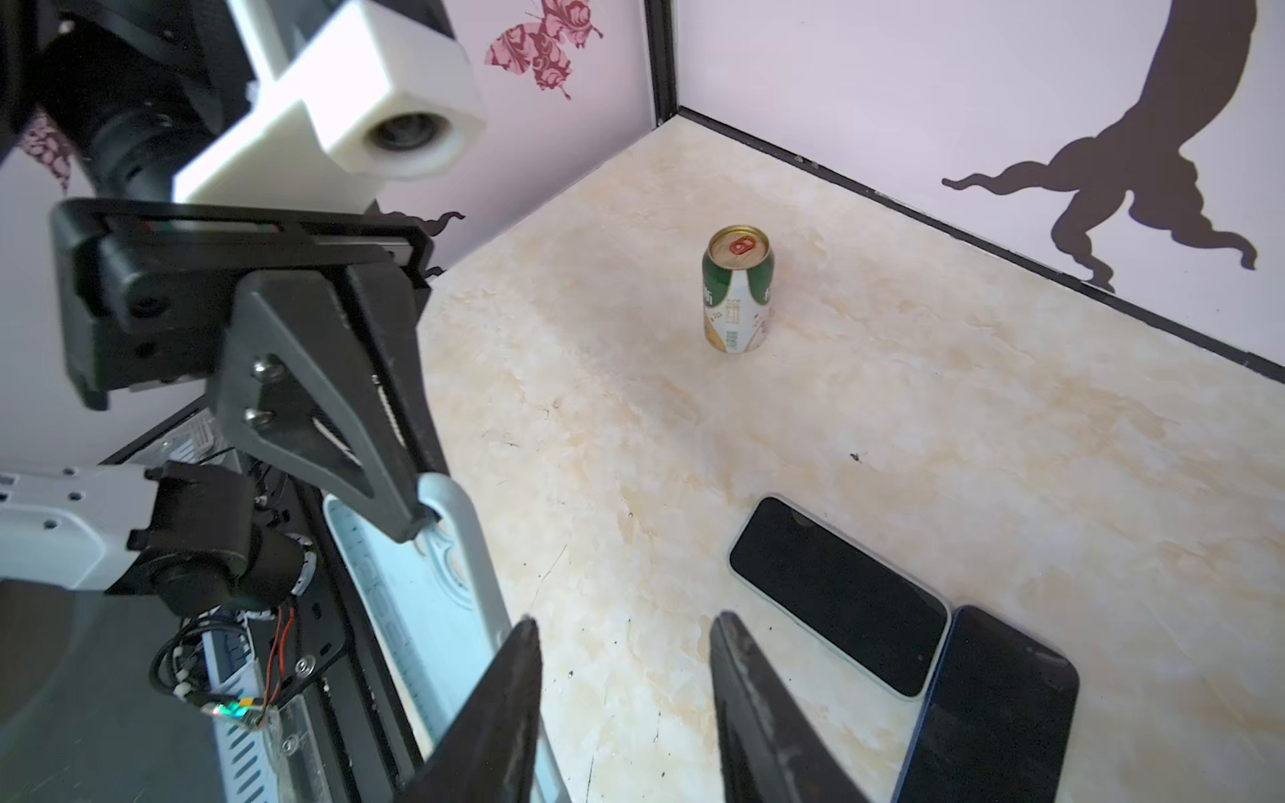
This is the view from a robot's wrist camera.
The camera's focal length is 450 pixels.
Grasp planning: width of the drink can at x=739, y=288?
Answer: It measures about 6.1 centimetres.
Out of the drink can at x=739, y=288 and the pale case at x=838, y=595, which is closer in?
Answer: The pale case is nearer the lens.
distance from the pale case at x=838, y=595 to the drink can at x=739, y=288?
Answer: Straight line: 24.6 centimetres.
